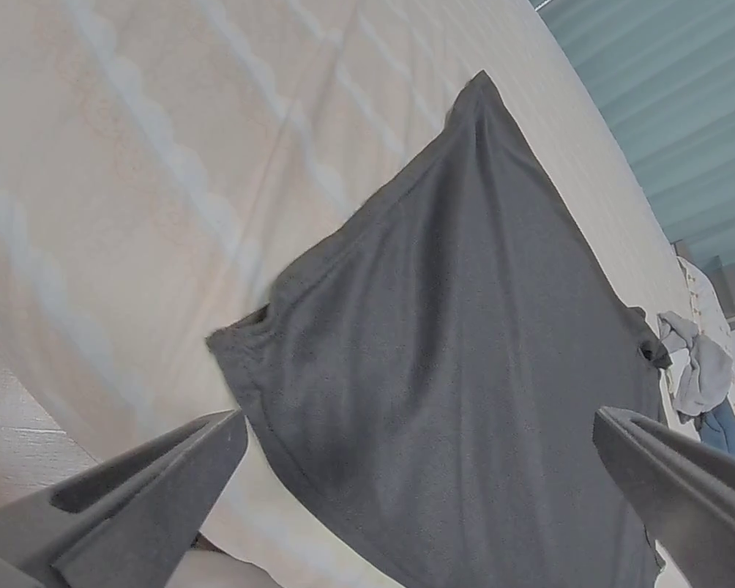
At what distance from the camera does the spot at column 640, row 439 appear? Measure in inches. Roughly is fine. 3 in
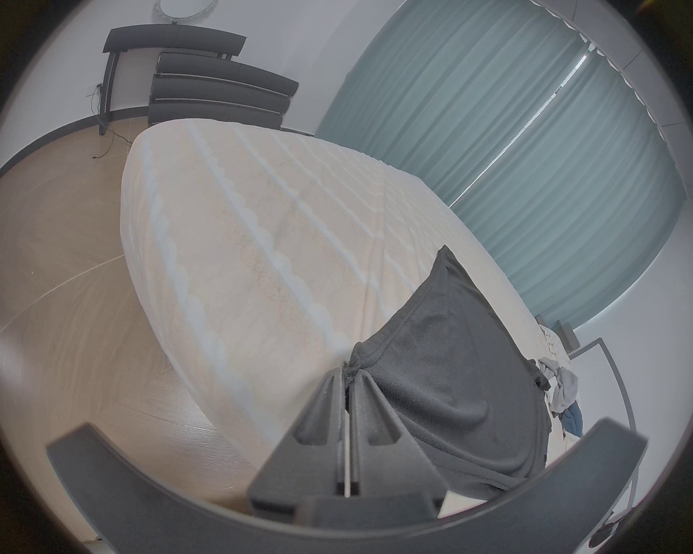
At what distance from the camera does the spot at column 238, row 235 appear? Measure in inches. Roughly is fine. 6 in
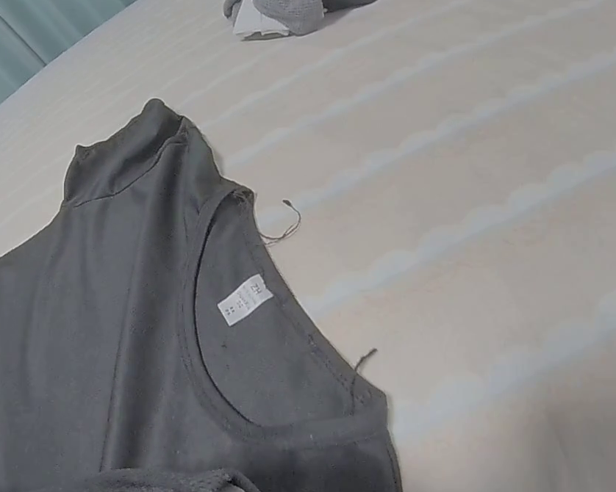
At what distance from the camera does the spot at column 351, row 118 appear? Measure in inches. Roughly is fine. 12 in
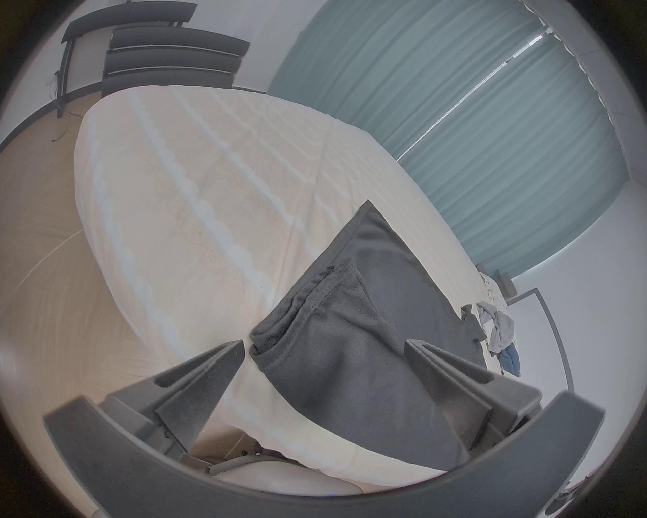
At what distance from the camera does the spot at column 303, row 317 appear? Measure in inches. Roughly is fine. 5 in
